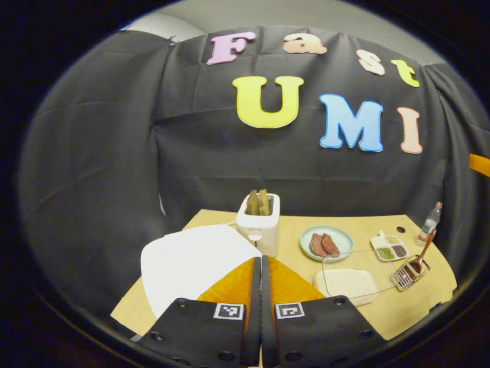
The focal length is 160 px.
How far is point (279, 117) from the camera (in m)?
0.745
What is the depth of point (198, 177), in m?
0.908
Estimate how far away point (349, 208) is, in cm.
84.4
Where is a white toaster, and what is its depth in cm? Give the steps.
Location: (258, 220)
Edge pixels: (235, 221), (278, 225)
Size in pixels = √((278 - 235)² + (225 - 221)²) = 43 px
Physical size ≈ 13.8 cm
Depth = focal length · physical size / size in pixels = 160 · 13.8 / 43 = 51.3 cm
